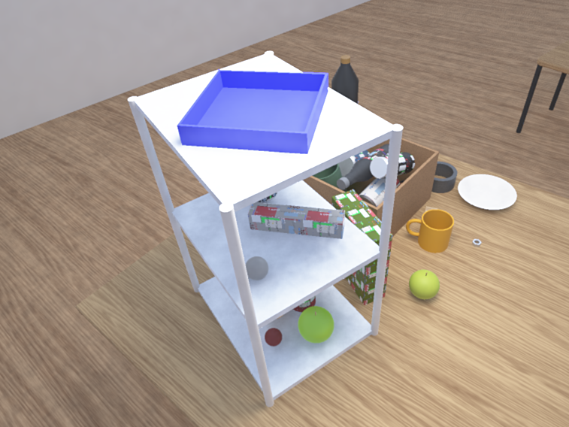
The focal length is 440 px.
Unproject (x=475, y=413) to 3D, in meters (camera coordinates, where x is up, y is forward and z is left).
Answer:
(-0.390, 0.862, -0.373)

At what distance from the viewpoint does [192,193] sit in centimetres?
248.1

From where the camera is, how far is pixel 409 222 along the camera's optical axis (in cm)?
116.8

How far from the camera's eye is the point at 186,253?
1.036 m

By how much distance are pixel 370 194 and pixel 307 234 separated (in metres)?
0.376

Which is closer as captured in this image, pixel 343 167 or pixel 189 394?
pixel 189 394

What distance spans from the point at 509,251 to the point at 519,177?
1427 millimetres

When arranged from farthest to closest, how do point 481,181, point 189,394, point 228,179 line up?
point 481,181 → point 189,394 → point 228,179

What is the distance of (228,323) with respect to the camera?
1.040m

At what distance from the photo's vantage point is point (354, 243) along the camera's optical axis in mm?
838

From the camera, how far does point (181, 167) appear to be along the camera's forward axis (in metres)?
2.675

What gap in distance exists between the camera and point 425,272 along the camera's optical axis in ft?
3.419

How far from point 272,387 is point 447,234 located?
57.8 centimetres

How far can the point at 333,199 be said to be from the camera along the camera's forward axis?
3.378 ft

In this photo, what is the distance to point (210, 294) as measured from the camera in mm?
1107

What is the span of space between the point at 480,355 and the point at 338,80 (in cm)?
89.4

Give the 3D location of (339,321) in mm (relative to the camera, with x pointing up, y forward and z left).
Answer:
(-250, 1021, -127)

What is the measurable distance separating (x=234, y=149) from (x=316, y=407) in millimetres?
568

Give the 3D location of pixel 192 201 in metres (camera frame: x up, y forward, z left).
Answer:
(0.026, 0.964, 0.201)

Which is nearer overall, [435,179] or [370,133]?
[370,133]

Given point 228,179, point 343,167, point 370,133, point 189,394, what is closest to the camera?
point 228,179

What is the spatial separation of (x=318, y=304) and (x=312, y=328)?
126 mm
